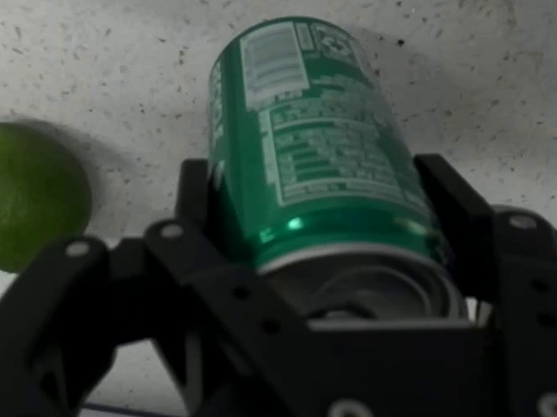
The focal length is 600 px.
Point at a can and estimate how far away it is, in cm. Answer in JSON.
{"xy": [324, 220], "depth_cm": 12.4}
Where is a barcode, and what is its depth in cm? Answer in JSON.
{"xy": [271, 53], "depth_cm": 17.3}
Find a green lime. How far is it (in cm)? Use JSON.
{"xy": [13, 190], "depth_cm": 22.9}
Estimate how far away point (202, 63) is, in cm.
24.4
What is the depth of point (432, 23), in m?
0.230
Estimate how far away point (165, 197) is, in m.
0.290
